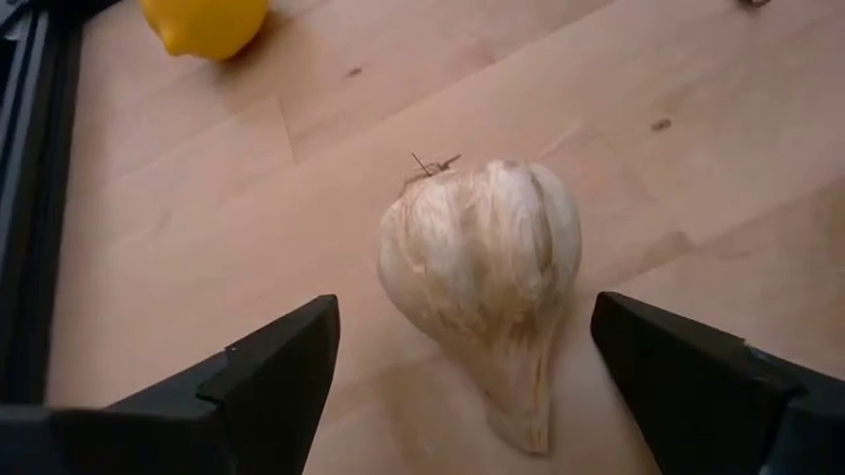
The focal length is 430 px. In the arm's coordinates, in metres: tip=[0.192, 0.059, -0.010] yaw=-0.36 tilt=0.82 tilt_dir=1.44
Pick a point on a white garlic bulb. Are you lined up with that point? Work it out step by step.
White garlic bulb: at (479, 256)
Going straight down, the gripper lands at: (465, 315)
Gap right in the image ≈ 0.007 m
Gap up in the image ≈ 0.003 m
Image right, in the arm's axes = (cos(yaw), sin(yaw)) = (cos(-0.36), sin(-0.36)) = (0.936, -0.352)
Image up, in the arm's axes = (-sin(yaw), cos(yaw)) = (0.352, 0.936)
Move = gap right × image right + gap up × image up = 0.007 × (0.936, -0.352) + 0.003 × (0.352, 0.936) = (0.008, 0.000) m
New position = tip + move = (0.192, 0.059) + (0.008, 0.000) = (0.200, 0.059) m
Length of the move = √(0.008² + 0.000²) = 0.008 m
Lined up (within 0.02 m)? 0.008 < 0.02, so yes
